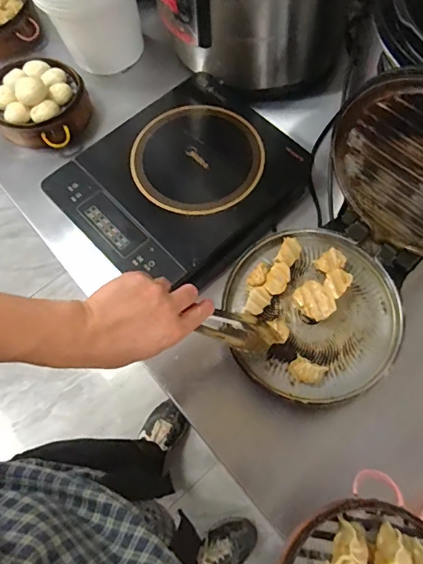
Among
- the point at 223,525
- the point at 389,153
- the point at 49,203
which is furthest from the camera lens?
the point at 223,525

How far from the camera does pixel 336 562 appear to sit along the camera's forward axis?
40.1 cm

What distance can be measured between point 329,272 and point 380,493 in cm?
29.6

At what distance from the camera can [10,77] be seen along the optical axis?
81.1cm

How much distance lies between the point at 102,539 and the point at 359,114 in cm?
50.9

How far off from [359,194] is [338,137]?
0.086 meters

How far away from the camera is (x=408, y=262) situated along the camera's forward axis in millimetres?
632

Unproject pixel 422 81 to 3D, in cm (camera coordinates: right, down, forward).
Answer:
(22.7, -21.6, 46.0)

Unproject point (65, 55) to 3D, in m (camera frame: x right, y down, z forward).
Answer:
(-0.313, -0.488, 0.967)

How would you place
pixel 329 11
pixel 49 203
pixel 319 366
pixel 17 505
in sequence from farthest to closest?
pixel 49 203 → pixel 329 11 → pixel 319 366 → pixel 17 505

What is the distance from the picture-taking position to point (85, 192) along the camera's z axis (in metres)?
0.714

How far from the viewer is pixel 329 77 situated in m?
0.815

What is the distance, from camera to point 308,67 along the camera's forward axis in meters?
0.788

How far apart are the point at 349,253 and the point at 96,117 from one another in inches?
21.06

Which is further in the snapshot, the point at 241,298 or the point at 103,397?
the point at 103,397

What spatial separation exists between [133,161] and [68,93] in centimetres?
20.6

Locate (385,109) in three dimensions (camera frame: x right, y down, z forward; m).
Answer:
(0.205, -0.205, 0.512)

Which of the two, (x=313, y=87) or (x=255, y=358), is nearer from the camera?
(x=255, y=358)

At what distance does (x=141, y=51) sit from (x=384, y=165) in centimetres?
57.8

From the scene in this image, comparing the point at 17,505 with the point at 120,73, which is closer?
the point at 17,505

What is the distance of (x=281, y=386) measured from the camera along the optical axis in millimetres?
610

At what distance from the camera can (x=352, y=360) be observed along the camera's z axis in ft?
2.017

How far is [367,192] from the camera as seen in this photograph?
0.602 meters
